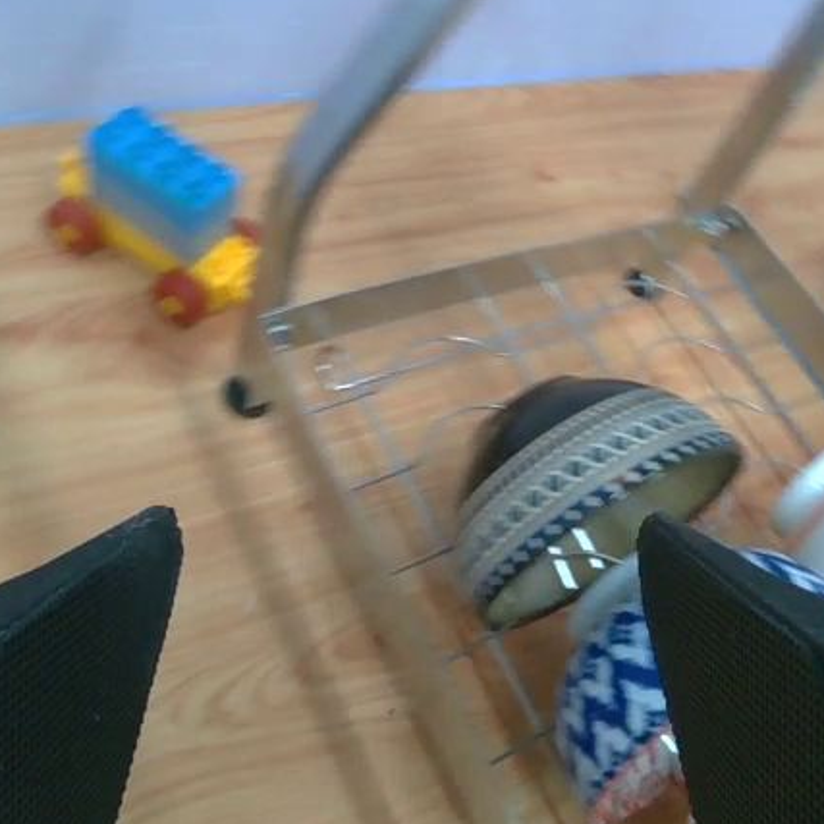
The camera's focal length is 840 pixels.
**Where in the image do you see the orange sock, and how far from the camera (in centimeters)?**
No orange sock in view, so I can't say.

**I want to know how far the blue-and-yellow toy block car is from the camera. Use centimeters. A rough figure will do.**
38 cm

